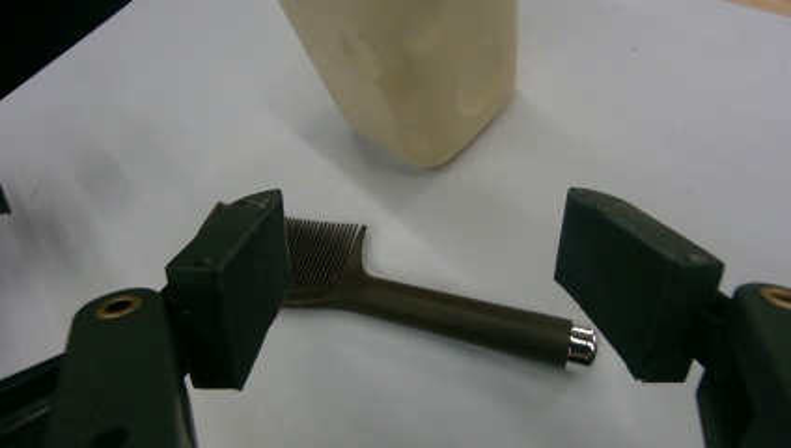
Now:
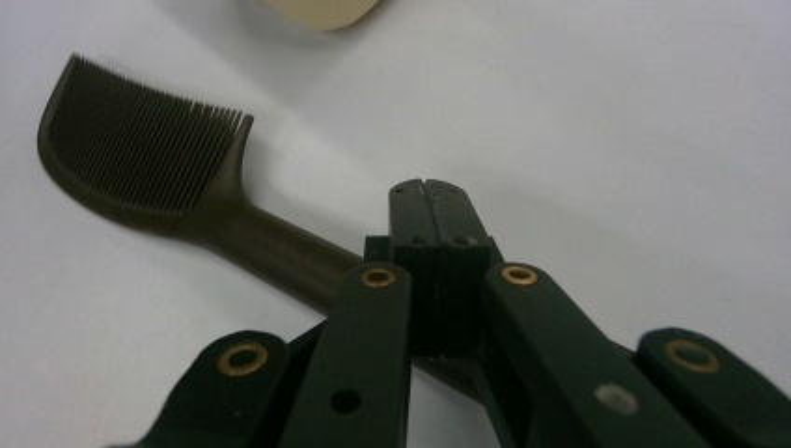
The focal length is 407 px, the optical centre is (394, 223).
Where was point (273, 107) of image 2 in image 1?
[384, 212]
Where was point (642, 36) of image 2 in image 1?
[633, 188]
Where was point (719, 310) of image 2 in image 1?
hidden
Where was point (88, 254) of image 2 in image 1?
hidden
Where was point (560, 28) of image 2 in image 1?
[581, 178]
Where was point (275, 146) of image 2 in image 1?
[387, 238]
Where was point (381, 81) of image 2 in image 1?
[462, 201]
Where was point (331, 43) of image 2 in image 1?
[426, 172]
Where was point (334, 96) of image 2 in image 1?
[429, 208]
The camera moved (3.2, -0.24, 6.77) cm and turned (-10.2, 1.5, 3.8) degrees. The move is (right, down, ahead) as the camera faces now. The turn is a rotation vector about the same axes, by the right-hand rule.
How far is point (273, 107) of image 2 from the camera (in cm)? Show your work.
Match in image 1: (384, 212)
Lens distortion: small
With the camera's turn undone = (384, 212) rotated by (10.2, -1.5, -3.8) degrees = (370, 139)
Parallax in x = 370 − 273 = 97 px
Pixels from centre = 370 − 394 = -24 px
Depth = (focal length × move right − pixels from centre × move ahead) / parallax = (407 × 3.2 − (-24) × 6.77) / 97 = (1302.4 − (-162.48)) / 97 = 1464.88 / 97 = 15.1 cm
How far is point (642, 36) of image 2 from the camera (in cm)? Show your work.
Match in image 1: (633, 188)
Lens distortion: small
With the camera's turn undone = (633, 188) rotated by (10.2, -1.5, -3.8) degrees = (622, 98)
Parallax in y = 98 − 36 = 62 px
Pixels from centre = 98 − 223 = -125 px
Depth = (focal length × move down − pixels from centre × move ahead) / parallax = (407 × (-0.24) − (-125) × 6.77) / 62 = (-97.68 − (-846.25)) / 62 = 748.57 / 62 = 12.1 cm
